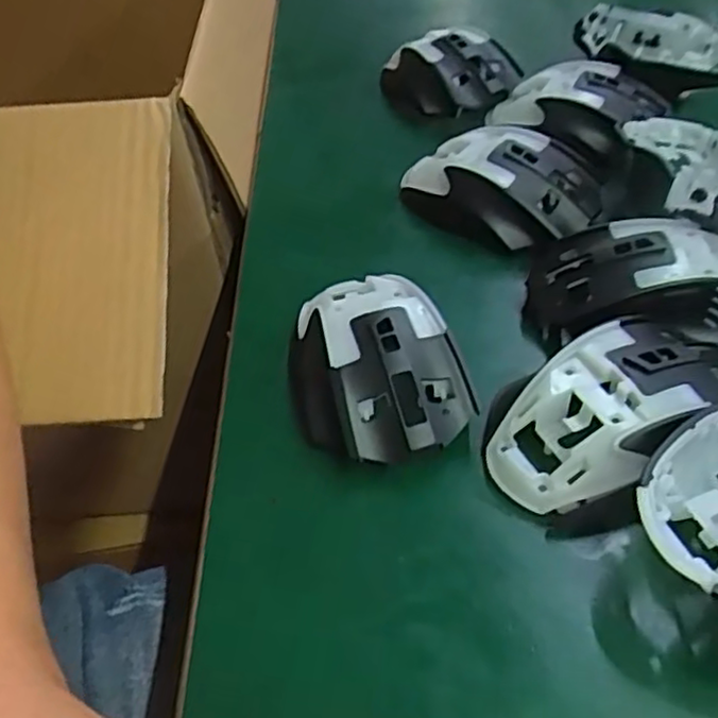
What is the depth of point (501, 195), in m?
0.39
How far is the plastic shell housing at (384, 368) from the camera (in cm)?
32.0
